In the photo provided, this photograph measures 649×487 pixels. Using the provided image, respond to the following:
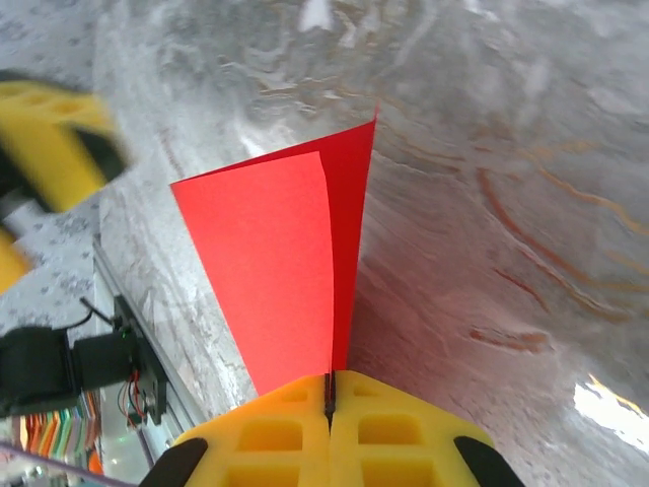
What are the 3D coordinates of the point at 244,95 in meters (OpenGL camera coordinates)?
(-0.046, 0.084, -0.223)

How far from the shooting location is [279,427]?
71 mm

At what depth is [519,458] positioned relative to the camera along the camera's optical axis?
116mm

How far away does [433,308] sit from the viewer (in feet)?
0.44

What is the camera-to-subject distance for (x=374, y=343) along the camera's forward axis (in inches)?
6.28

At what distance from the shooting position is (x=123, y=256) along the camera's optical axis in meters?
0.52

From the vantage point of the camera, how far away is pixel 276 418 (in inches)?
2.79

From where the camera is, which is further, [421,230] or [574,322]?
[421,230]

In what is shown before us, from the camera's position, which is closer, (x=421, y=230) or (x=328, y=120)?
(x=421, y=230)

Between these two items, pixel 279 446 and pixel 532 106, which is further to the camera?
pixel 532 106

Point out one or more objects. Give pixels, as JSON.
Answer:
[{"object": "red paper sheet", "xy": [275, 255]}]

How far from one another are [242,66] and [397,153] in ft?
0.42

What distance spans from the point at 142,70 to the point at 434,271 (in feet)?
1.19

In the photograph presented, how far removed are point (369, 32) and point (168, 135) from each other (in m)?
0.24

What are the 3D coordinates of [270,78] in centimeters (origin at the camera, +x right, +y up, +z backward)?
(-2.8, 8.4, -20.1)

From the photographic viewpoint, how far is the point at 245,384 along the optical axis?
0.26 metres

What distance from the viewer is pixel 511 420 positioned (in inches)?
4.58
